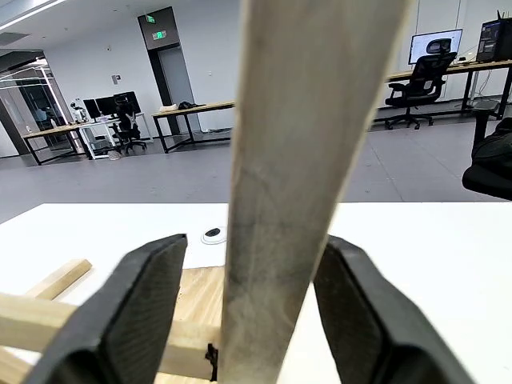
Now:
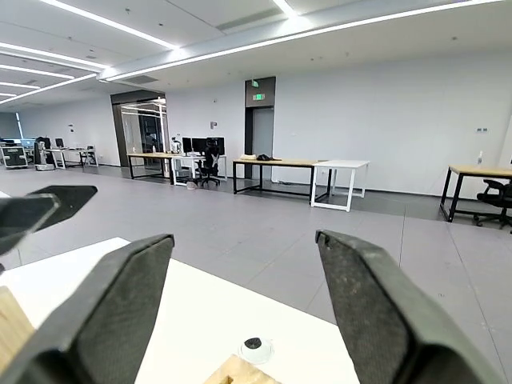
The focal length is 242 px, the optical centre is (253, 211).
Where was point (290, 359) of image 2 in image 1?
hidden
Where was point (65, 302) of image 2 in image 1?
on the gripper
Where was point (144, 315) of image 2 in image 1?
on the gripper
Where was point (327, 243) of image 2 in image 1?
on the gripper
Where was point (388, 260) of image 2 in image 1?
on the gripper
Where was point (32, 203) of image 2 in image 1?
out of view
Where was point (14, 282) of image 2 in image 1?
out of view
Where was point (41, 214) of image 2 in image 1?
out of view
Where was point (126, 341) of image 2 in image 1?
on the gripper
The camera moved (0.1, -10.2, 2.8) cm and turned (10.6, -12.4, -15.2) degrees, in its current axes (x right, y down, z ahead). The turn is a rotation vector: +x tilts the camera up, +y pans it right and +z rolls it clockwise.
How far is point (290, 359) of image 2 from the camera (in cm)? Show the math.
In image 1: hidden, so can't triangulate
Estimated depth ≈ 35.3 cm
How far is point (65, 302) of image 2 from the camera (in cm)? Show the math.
In image 1: it moves with the camera, so can't triangulate
Estimated depth ≈ 5.8 cm
